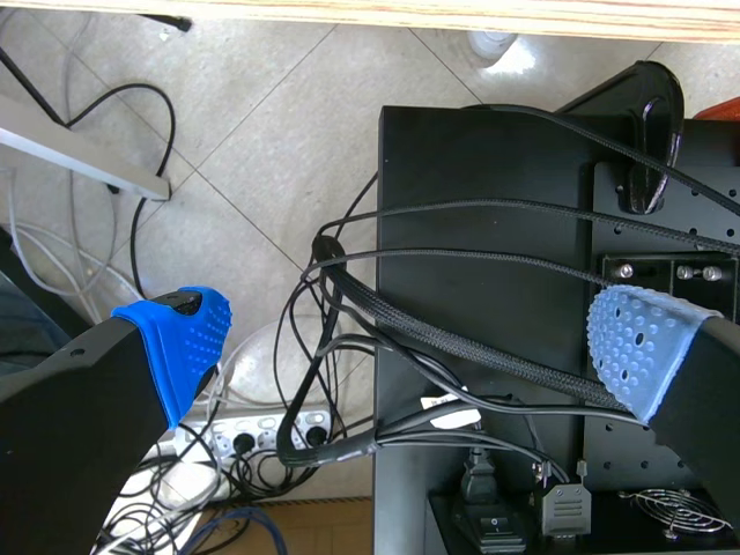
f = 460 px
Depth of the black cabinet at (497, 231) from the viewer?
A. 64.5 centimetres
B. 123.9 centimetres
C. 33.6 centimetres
C.

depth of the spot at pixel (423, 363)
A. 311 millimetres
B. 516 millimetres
A.

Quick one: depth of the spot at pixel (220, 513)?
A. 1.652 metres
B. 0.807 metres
B.

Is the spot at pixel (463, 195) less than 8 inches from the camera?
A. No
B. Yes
A.

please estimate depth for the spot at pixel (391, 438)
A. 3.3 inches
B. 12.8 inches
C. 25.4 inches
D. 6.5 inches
B.

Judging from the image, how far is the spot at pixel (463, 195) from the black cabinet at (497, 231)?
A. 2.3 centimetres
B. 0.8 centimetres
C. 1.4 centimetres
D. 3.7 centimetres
D.

